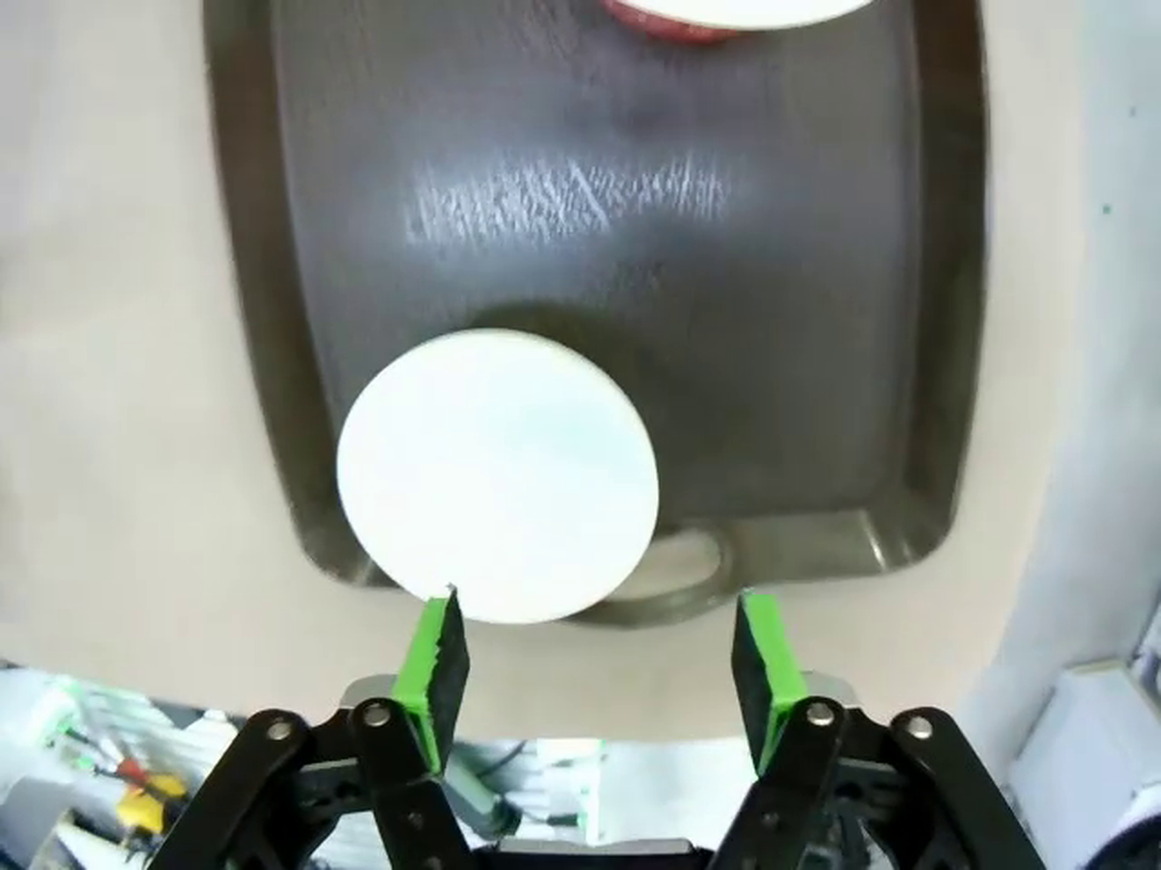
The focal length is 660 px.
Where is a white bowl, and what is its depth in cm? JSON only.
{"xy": [497, 466], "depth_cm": 21.7}
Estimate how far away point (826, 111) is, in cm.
21.0
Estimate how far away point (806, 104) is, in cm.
20.9
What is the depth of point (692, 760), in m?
0.498
